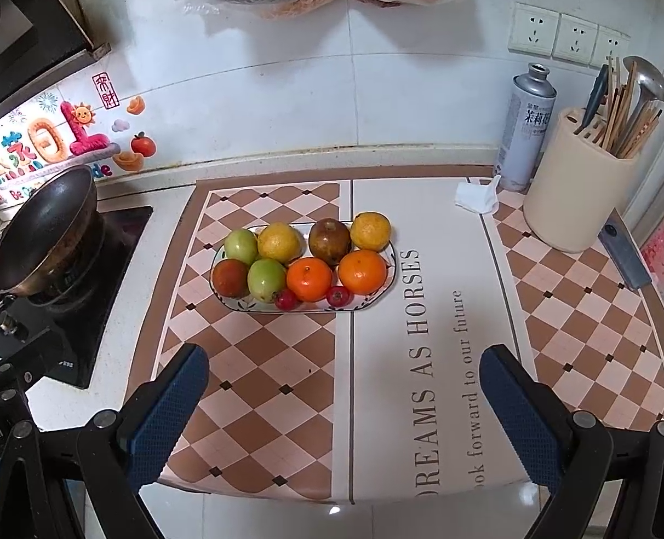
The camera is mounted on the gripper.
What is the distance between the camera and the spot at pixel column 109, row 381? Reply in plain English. The spot at pixel column 109, row 381 sits 43.6 cm from the camera.
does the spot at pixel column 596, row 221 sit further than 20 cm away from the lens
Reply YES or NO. YES.
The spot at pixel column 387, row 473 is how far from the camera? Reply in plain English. From the viewpoint of this photo, the spot at pixel column 387, row 473 is 34.4 cm away.
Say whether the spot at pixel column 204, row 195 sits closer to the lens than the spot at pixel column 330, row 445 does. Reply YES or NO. NO.
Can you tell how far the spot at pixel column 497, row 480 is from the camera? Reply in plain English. Looking through the camera, the spot at pixel column 497, row 480 is about 31.5 cm away.
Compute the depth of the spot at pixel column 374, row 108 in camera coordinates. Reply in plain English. Measured from the camera, the spot at pixel column 374, row 108 is 55.2 cm away.
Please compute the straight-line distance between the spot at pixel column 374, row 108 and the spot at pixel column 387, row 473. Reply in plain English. The vector from the spot at pixel column 374, row 108 to the spot at pixel column 387, row 473 has a length of 56.9 cm.
